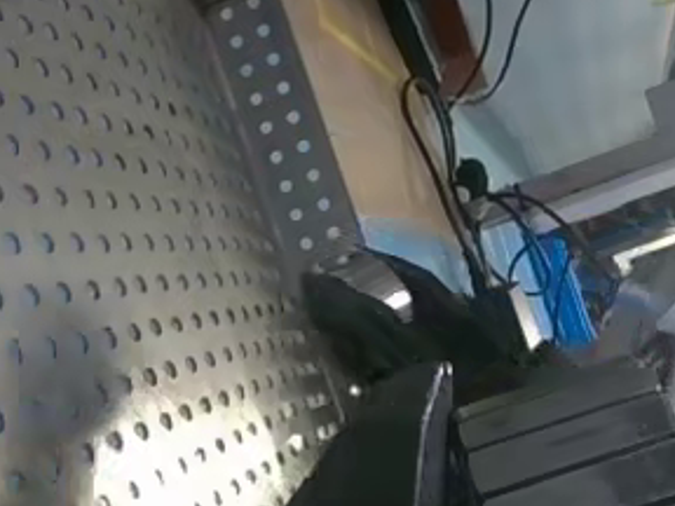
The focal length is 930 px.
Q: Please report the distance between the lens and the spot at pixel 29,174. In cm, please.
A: about 26.7 cm
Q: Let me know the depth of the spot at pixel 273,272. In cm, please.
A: about 41.4 cm
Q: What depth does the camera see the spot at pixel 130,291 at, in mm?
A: about 294 mm
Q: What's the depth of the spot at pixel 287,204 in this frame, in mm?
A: about 435 mm
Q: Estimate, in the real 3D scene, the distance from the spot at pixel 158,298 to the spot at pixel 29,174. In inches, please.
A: about 2.4 in
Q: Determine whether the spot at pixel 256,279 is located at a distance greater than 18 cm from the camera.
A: yes
